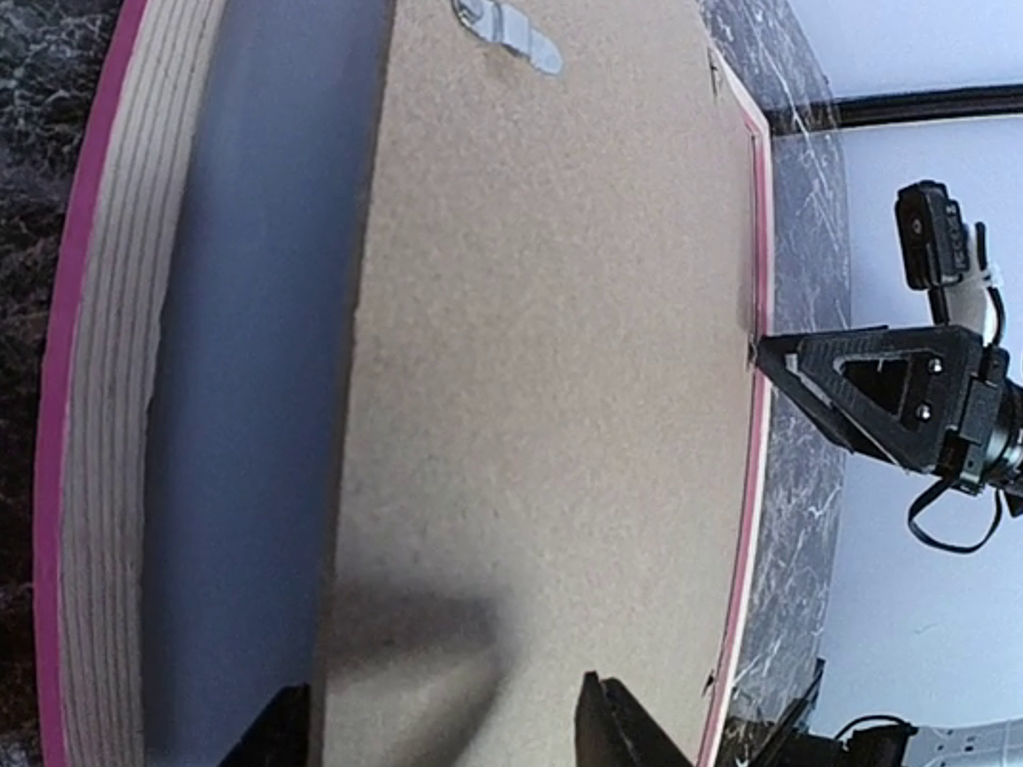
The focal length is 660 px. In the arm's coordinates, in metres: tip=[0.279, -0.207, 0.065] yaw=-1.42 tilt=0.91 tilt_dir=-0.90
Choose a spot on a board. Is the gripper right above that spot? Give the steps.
Board: pixel (549, 383)
Spot straight below the gripper: (435, 706)
Gap right in the picture ≈ 0.039 m
Gap up in the picture ≈ 0.050 m
Picture right, in the arm's axes = (cos(yaw), sin(yaw)) = (cos(-1.42), sin(-1.42)) = (0.150, -0.989)
Picture up, in the arm's axes = (-sin(yaw), cos(yaw)) = (0.989, 0.150)
Move = gap right × picture right + gap up × picture up = 0.039 × (0.150, -0.989) + 0.050 × (0.989, 0.150) = (0.055, -0.031) m
Target = tip + move = (0.279, -0.207) + (0.055, -0.031) = (0.334, -0.238) m
Length of the move = √(0.055² + (-0.031)²) = 0.063 m
Lined up (within 0.02 m)? 0.063 ≥ 0.02, so no
